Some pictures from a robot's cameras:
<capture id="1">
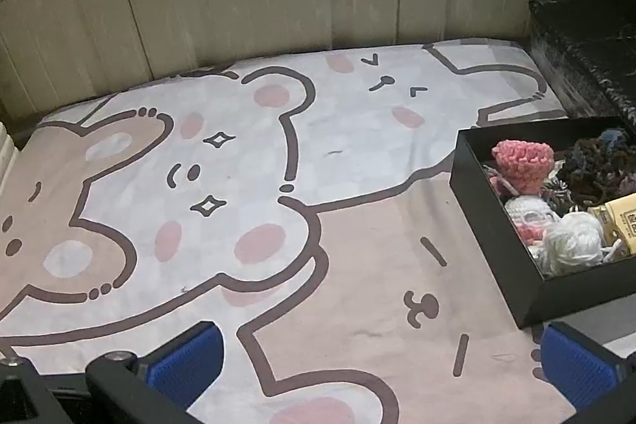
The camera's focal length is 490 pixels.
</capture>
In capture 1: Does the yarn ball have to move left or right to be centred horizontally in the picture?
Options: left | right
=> left
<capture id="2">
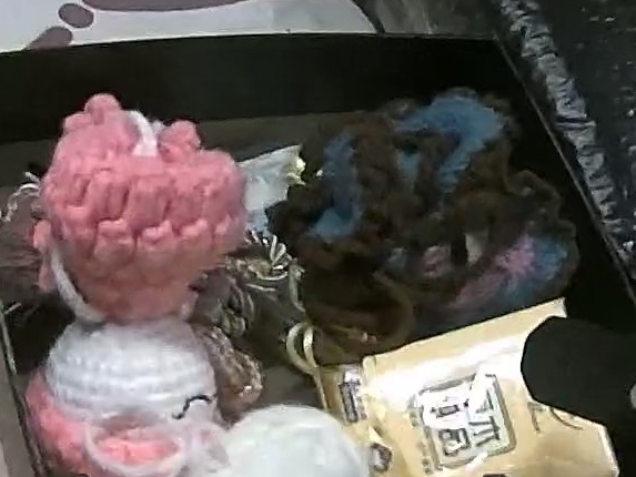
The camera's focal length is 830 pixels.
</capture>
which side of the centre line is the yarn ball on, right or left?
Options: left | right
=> left
